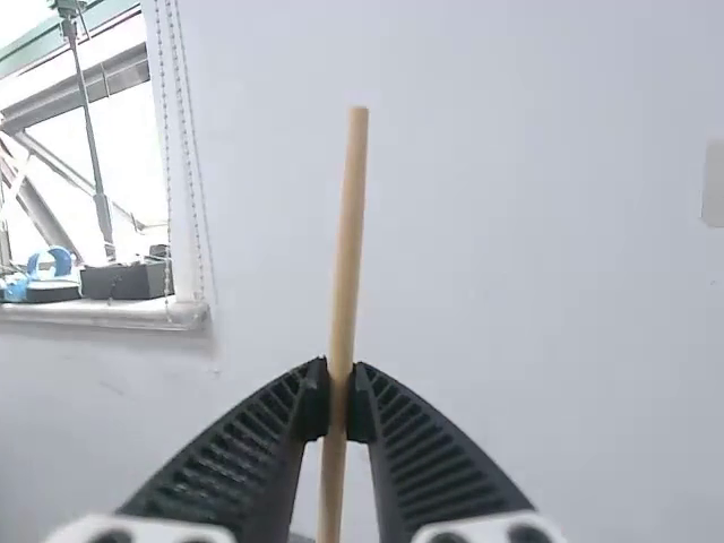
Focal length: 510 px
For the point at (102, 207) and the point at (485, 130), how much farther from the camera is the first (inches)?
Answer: 16.8 inches.
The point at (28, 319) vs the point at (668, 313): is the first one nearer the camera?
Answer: No.
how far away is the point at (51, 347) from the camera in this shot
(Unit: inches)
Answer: 33.7 inches.
